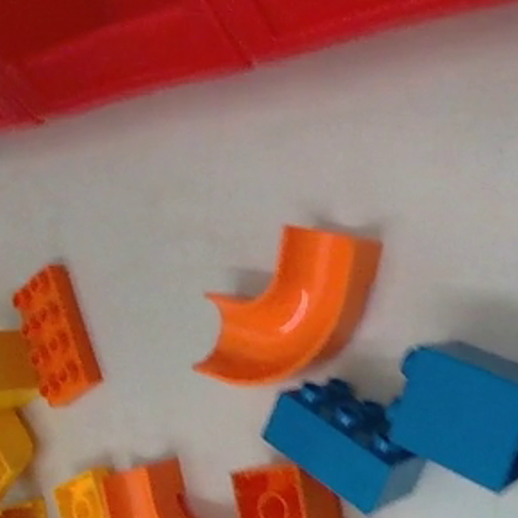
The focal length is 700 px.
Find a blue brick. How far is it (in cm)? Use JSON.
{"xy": [325, 429], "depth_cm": 22.8}
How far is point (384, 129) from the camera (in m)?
0.251
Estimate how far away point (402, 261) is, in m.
0.248
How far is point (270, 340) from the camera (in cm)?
26.6
